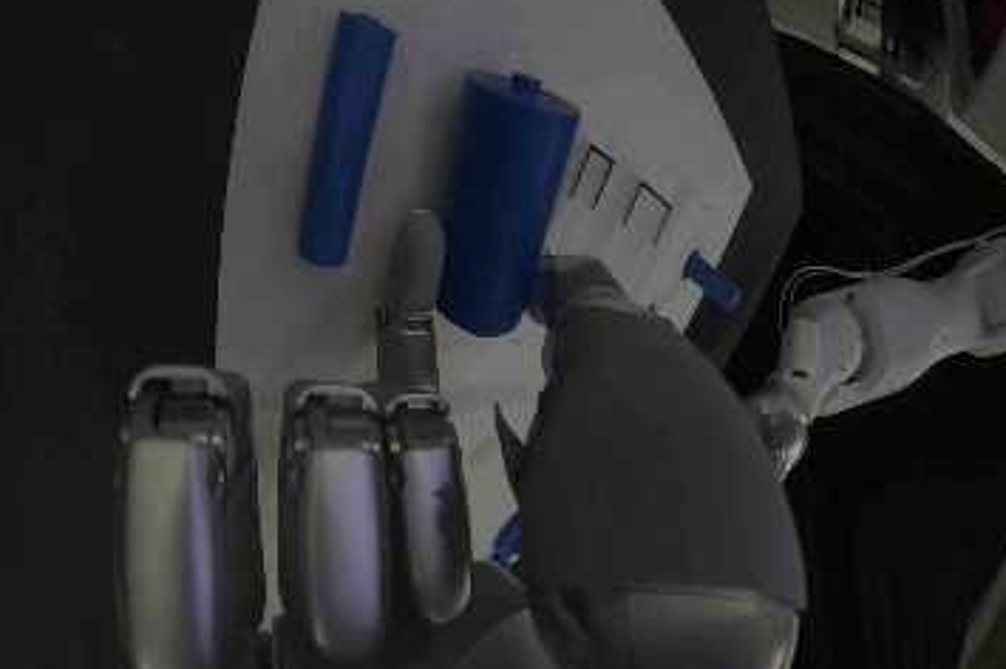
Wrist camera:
Question: I need the width of the blue cylinder near 517,140.
Answer: 3.2 cm

Question: Can you tell how far the blue cylinder near 517,140 is from the camera?
Answer: 9.9 cm

